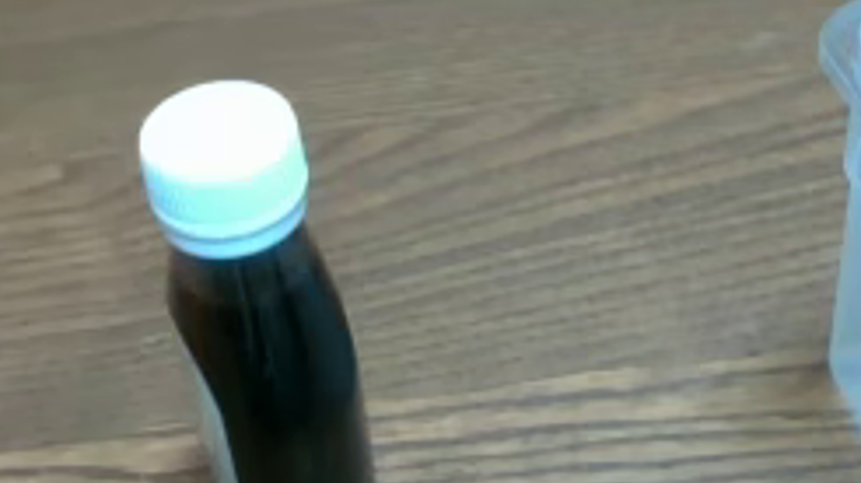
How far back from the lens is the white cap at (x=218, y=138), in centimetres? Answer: about 21 cm
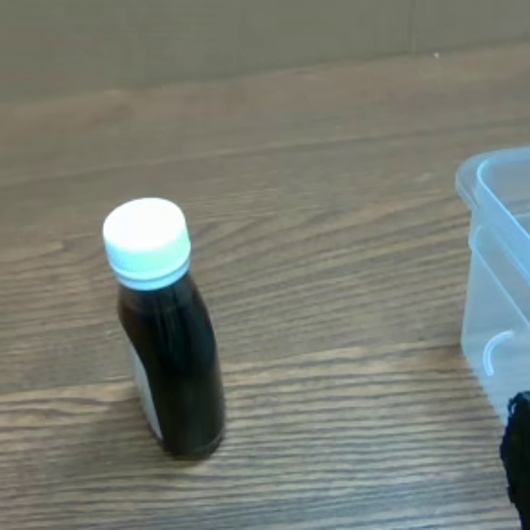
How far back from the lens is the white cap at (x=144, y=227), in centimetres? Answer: about 21 cm
